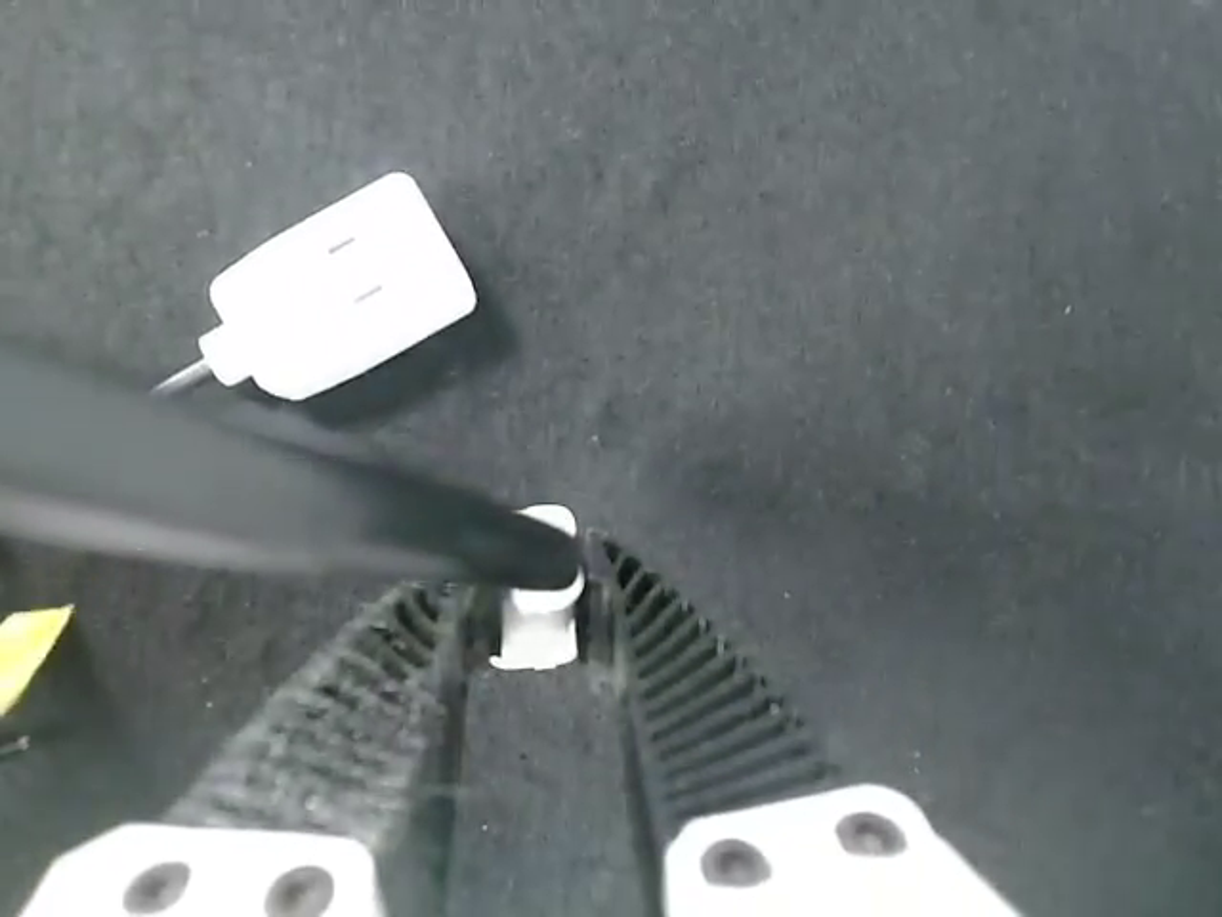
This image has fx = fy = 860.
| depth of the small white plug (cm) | 12.1 |
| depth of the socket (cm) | 17.4 |
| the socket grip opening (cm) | 3.3 |
